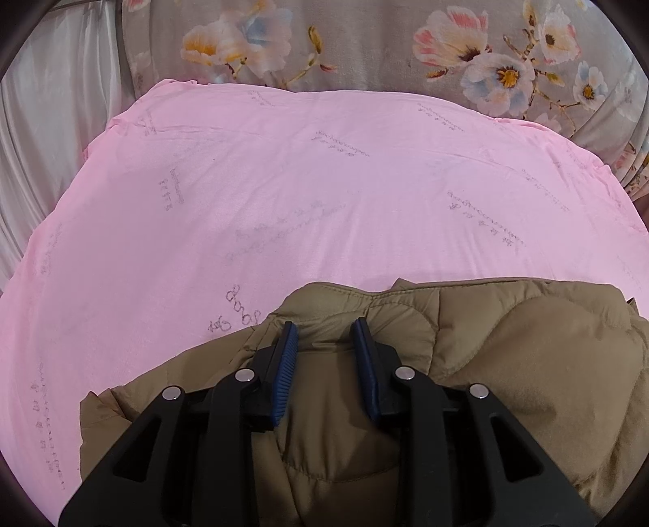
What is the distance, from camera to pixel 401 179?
0.26 metres

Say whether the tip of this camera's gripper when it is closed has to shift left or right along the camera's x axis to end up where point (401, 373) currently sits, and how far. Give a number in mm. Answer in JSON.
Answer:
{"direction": "right", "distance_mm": 27}

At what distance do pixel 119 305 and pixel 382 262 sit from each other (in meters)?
0.21

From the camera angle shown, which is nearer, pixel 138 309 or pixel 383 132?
pixel 138 309

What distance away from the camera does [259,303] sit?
15.3cm

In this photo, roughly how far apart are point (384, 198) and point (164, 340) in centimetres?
22.0

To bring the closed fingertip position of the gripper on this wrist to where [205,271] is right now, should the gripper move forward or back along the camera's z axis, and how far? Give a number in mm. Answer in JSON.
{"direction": "forward", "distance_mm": 37}

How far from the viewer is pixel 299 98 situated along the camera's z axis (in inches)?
16.72

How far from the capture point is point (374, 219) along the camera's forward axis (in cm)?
21.0

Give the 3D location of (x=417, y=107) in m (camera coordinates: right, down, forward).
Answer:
(0.182, -0.303, 0.392)

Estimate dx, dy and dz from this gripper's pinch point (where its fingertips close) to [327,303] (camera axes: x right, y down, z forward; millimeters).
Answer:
(2, -14, -5)

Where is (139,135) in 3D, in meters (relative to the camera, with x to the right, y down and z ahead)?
(-0.314, -0.217, 0.297)

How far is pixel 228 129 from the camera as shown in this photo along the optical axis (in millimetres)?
317

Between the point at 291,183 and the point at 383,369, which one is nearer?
the point at 383,369

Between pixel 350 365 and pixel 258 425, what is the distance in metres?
0.06

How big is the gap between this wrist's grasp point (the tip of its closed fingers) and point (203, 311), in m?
0.08

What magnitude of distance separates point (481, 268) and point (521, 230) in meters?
0.10

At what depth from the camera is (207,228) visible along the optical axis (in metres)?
0.20

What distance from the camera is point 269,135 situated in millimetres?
321

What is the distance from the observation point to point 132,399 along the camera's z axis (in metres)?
0.09

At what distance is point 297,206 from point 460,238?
5.85 inches

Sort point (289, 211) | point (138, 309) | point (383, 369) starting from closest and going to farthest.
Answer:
point (383, 369)
point (138, 309)
point (289, 211)

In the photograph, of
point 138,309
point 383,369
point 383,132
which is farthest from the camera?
point 383,132

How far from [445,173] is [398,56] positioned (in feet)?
1.17

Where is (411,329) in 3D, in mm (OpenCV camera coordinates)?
(46, 35, 122)

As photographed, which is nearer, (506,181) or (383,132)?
(506,181)

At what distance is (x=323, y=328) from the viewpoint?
12.2cm
